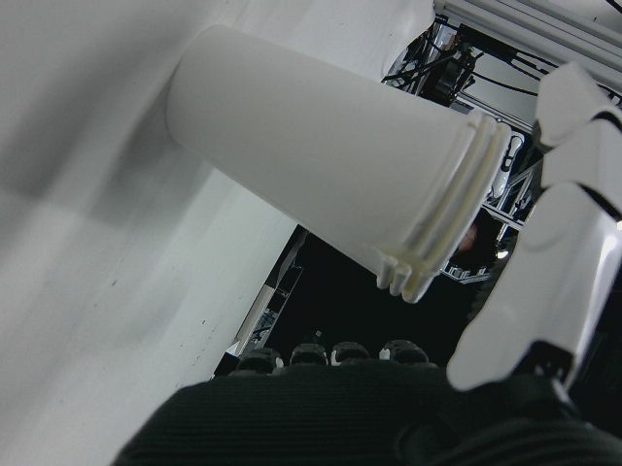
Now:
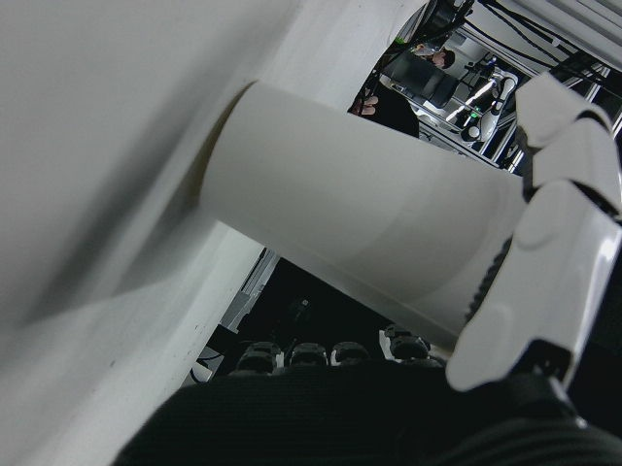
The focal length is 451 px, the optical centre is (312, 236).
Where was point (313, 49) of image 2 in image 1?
[295, 22]
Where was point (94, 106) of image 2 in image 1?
out of view
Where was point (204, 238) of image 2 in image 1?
[203, 187]
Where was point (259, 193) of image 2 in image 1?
[238, 85]
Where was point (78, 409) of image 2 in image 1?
[82, 321]
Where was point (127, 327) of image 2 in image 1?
[130, 244]
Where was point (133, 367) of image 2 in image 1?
[138, 317]
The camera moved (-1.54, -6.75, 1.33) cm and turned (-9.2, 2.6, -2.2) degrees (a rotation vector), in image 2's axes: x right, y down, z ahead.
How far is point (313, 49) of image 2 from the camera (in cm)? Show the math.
Same point in image 1: (295, 22)
Lens distortion: small
Corrected for the turn = (295, 22) rotated by (9.2, -2.6, 2.2) degrees = (282, -77)
Parallax in y = -77 - 49 = -126 px
Pixels from centre = -77 - 236 = -313 px
Depth = (focal length * move down - pixels from centre * move ahead) / parallax = (451 * (-6.75) - (-313) * 1.33) / (-126) = (-3044.25 - (-416.29)) / (-126) = -2627.96 / (-126) = 20.9 cm
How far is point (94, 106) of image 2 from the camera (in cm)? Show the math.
Same point in image 1: out of view, so can't triangulate
Depth ~ 8.0 cm
